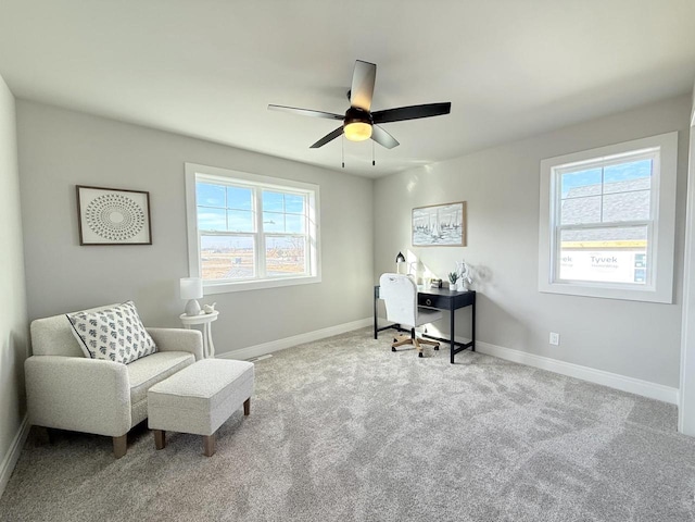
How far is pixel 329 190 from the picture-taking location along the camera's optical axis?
4.30 metres

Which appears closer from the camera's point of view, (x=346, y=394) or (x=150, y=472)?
(x=150, y=472)

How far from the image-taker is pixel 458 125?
9.20ft

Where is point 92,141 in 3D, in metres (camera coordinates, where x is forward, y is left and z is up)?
(2.54, 2.15, 1.00)

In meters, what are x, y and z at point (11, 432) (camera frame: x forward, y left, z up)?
(1.83, 2.03, -1.03)

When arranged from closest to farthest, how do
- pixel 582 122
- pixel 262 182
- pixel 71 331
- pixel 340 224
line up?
pixel 71 331
pixel 582 122
pixel 262 182
pixel 340 224

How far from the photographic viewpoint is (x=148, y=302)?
9.36 ft

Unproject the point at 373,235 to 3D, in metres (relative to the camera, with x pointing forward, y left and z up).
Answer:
(4.95, -0.42, 0.42)

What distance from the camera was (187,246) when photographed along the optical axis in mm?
3088

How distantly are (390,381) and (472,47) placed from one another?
2.65m

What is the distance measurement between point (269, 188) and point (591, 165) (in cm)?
339

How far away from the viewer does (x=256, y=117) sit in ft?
8.53

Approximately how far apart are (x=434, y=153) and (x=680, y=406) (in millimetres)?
3033

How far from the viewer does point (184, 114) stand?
2.54 meters

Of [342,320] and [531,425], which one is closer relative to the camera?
[531,425]

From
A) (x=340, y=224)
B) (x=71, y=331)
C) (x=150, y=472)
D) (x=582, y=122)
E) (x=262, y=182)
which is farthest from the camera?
(x=340, y=224)

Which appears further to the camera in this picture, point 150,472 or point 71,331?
point 71,331

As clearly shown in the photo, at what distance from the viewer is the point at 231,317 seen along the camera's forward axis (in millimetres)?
3420

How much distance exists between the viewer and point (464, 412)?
2.32 meters

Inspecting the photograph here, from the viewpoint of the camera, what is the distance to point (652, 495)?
5.07 ft

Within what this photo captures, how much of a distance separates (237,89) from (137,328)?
1.96 metres

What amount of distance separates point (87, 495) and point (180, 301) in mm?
1721

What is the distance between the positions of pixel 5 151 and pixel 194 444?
228cm
